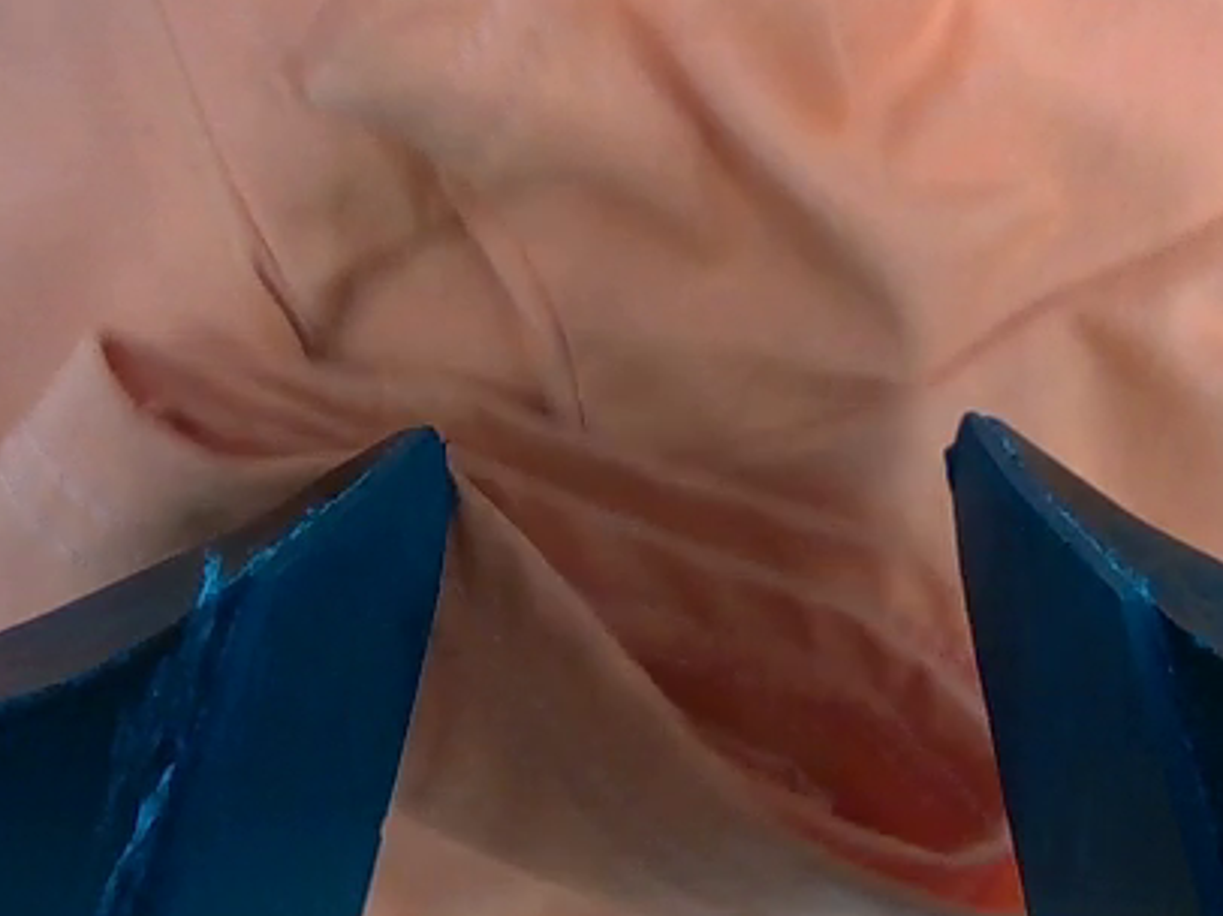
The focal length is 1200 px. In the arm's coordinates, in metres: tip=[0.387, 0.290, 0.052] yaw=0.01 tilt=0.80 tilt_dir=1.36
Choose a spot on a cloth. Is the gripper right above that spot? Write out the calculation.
Cloth: pixel (679, 31)
Spot straight below the gripper: (677, 423)
Error right in the image ≈ -0.001 m
Error up in the image ≈ 0.052 m
Image right, in the arm's axes = (cos(yaw), sin(yaw)) = (cos(0.01), sin(0.01)) = (1.000, 0.010)
Image up, in the arm's axes = (-sin(yaw), cos(yaw)) = (-0.010, 1.000)
Move = error right × image right + error up × image up = -0.001 × (1.000, 0.010) + 0.052 × (-0.010, 1.000) = (-0.002, 0.052) m
Goal = tip + move = (0.387, 0.290) + (-0.002, 0.052) = (0.385, 0.342) m
Distance to move = √((-0.002)² + 0.052²) = 0.052 m
Lined up (within 0.02 m)? 0.052 ≥ 0.02, so no
